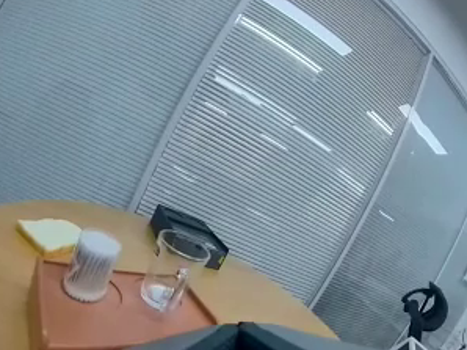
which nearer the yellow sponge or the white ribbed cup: white ribbed cup
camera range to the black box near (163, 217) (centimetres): 76.0
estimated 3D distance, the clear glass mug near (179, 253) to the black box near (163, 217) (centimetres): 48.6
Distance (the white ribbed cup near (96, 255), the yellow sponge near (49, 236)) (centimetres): 25.3
